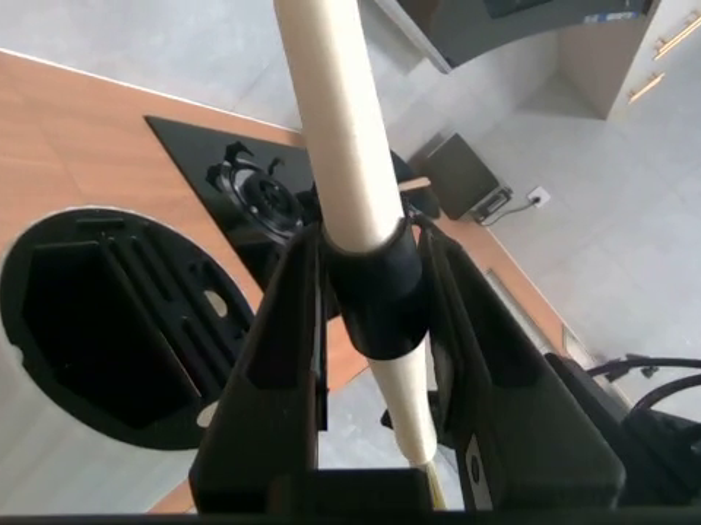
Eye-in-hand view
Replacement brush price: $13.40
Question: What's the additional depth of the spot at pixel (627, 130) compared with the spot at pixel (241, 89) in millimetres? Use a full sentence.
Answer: Subtracting the depth of the spot at pixel (241, 89) from that of the spot at pixel (627, 130) gives 896 millimeters.

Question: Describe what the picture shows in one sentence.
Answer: A black gripper holds a cream-coloured rod-like object with a black band in a kitchen that has a wood-toned counter, a black sink and a black cooktop.

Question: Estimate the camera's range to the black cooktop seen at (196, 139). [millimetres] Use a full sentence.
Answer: The camera sees the black cooktop seen at (196, 139) at a depth of 811 millimeters.

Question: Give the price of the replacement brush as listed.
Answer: $13.40

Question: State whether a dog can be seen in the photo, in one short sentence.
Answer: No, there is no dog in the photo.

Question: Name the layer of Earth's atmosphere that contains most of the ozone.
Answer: The stratosphere

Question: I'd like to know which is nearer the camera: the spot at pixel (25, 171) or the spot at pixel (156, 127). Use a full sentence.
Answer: The nearer to the camera, of the spot at pixel (25, 171) and the spot at pixel (156, 127), is the spot at pixel (25, 171).

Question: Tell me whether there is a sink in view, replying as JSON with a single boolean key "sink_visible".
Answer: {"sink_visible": true}

